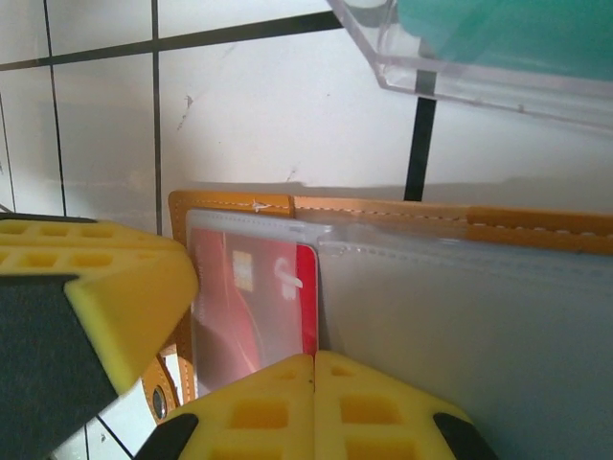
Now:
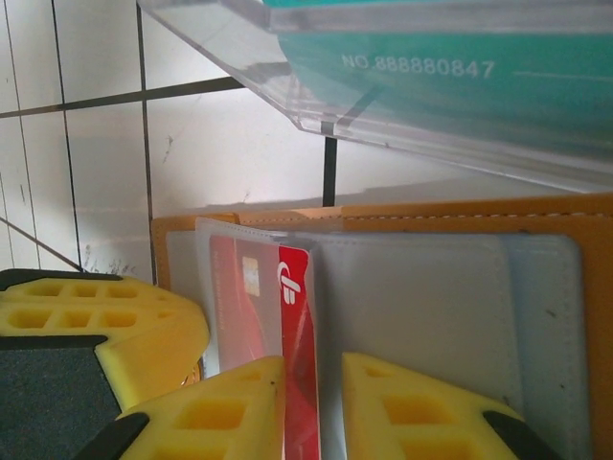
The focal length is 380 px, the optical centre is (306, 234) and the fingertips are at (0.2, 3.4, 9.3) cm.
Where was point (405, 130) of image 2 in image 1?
[554, 82]
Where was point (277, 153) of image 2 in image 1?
[341, 121]
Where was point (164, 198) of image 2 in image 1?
[178, 172]
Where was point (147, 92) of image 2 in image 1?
[159, 41]
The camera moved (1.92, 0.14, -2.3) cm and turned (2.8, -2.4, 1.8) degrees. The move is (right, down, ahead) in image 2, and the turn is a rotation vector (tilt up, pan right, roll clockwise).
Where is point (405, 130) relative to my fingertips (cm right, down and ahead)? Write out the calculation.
Match in image 1: (554, 82)
Lens distortion: small
Without the rotation = (554, 82) rotated by (-2.8, 2.4, -1.8) degrees = (568, 91)
Parallax in x = 568 - 405 = 163 px
Pixels from centre = 568 - 306 = 262 px
Depth = (focal length * move right - pixels from centre * move ahead) / parallax = (380 * 1.92 - 262 * (-2.3)) / 163 = (729.6 - (-602.6)) / 163 = 1332.2 / 163 = 8.2 cm
Right of the camera = (x - centre x) * depth / focal length = (405 - 306) * 8.2 / 380 = 2.1 cm
Down from the camera = (y - centre y) * depth / focal length = (130 - 234) * 8.2 / 380 = -2.2 cm
Offset = (right, down, depth) - fingertips = (2.1, -2.2, 8.2) - (0.2, 3.4, 9.3) = (1.9, -5.6, -1.1) cm
Between the fingers? no
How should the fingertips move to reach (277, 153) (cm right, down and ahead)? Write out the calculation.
Match in image 1: (341, 121)
Lens distortion: small
Without the rotation = (341, 121) rotated by (-2.8, 2.4, -1.8) degrees = (353, 139)
Parallax in x = 353 - 277 = 76 px
Pixels from centre = 353 - 306 = 47 px
Depth = (focal length * move right - pixels from centre * move ahead) / parallax = (380 * 1.92 - 47 * (-2.3)) / 76 = (729.6 - (-108.1)) / 76 = 837.7 / 76 = 11.0 cm
Right of the camera = (x - centre x) * depth / focal length = (277 - 306) * 11.0 / 380 = -0.8 cm
Down from the camera = (y - centre y) * depth / focal length = (153 - 234) * 11.0 / 380 = -2.3 cm
Offset = (right, down, depth) - fingertips = (-0.8, -2.3, 11.0) - (0.2, 3.4, 9.3) = (-1.0, -5.7, 1.7) cm
Between the fingers? no
